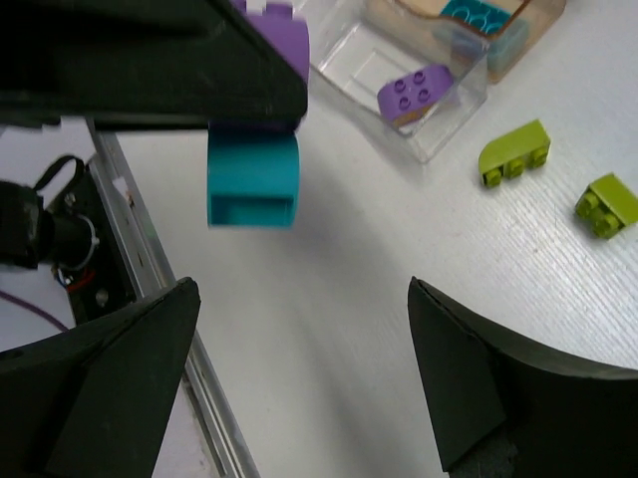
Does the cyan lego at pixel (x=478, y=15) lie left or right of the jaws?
Right.
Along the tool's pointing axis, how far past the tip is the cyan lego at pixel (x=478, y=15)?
9.5 inches.
